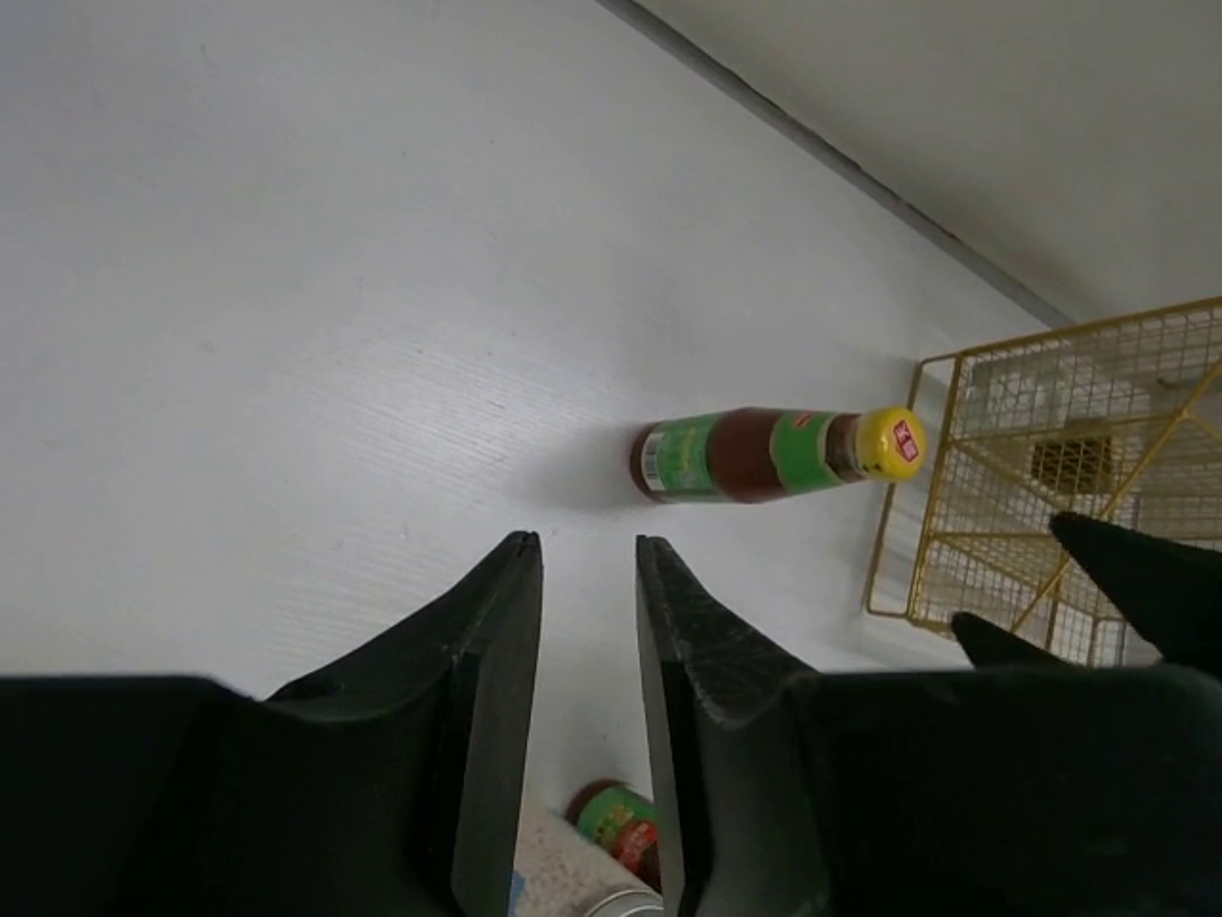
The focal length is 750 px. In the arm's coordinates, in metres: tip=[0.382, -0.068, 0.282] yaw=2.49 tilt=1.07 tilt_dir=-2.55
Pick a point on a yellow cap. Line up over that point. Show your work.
Yellow cap: pixel (892, 444)
Where the gripper would land: (339, 546)
Gap right in the picture: about 0.190 m
Gap up in the picture: about 0.042 m
Picture right, in the arm's axes = (cos(yaw), sin(yaw)) = (cos(2.49), sin(2.49)) = (-0.795, 0.606)
Picture up, in the arm's axes = (-sin(yaw), cos(yaw)) = (-0.606, -0.795)
Move = gap right * picture right + gap up * picture up = 0.190 * (-0.795, 0.606) + 0.042 * (-0.606, -0.795) = (-0.177, 0.082) m
New position = tip + move = (0.382, -0.068) + (-0.177, 0.082) = (0.205, 0.014) m
Distance to move = sqrt((-0.177)^2 + 0.082^2) = 0.195 m
Lined up before the move (within 0.02 m)? 0.195 >= 0.02, so no
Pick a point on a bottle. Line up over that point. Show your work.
Bottle: pixel (749, 453)
Where the gripper would land: (339, 546)
Gap right in the picture: about 0.176 m
Gap up in the picture: about 0.045 m
Picture right, in the arm's axes = (cos(yaw), sin(yaw)) = (cos(2.49), sin(2.49)) = (-0.795, 0.606)
Picture up, in the arm's axes = (-sin(yaw), cos(yaw)) = (-0.606, -0.795)
Move = gap right * picture right + gap up * picture up = 0.176 * (-0.795, 0.606) + 0.045 * (-0.606, -0.795) = (-0.167, 0.071) m
New position = tip + move = (0.382, -0.068) + (-0.167, 0.071) = (0.215, 0.003) m
Distance to move = sqrt((-0.167)^2 + 0.071^2) = 0.181 m
Lined up before the move (within 0.02 m)? 0.181 >= 0.02, so no
